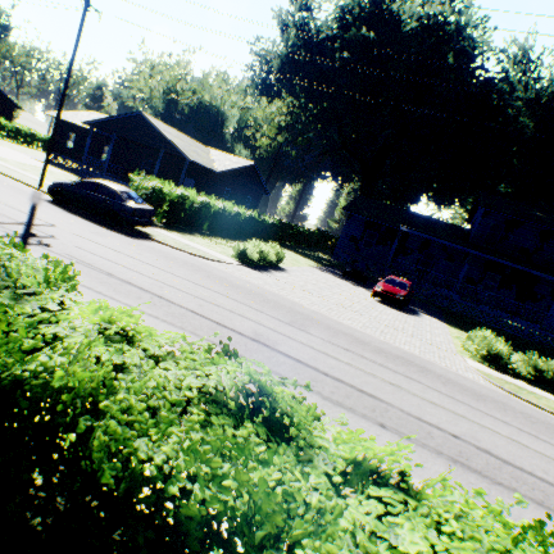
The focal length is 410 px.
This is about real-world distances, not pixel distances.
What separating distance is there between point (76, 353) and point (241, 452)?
3.55 feet

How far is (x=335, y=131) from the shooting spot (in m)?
62.6

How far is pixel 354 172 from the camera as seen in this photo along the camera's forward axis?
65.1m

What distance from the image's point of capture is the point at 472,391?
12.1 metres

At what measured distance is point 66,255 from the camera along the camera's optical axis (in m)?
10.4

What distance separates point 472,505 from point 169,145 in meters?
32.4

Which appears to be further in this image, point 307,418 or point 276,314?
point 276,314

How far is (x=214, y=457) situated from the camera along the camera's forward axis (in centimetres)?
181

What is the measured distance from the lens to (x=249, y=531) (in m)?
1.72

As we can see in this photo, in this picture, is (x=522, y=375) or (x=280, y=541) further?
(x=522, y=375)

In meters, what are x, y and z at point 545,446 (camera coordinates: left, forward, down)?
(-6.02, 9.64, 3.83)

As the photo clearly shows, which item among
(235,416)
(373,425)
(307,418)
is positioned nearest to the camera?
(307,418)

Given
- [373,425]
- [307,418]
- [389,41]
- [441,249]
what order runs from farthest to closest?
[389,41] > [441,249] > [373,425] > [307,418]

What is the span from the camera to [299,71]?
5348 cm

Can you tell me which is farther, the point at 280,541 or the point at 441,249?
the point at 441,249

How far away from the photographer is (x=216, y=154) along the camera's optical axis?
129 feet

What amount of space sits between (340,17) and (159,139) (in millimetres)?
30098

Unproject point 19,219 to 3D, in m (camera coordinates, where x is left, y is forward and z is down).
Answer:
(8.04, 12.31, -1.78)

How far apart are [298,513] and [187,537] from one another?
1.64ft

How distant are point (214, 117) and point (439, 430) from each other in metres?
65.6

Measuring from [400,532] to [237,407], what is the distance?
1062mm

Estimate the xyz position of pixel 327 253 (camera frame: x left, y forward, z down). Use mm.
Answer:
(-7231, 60652, -3487)

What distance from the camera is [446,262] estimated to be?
34.8 metres
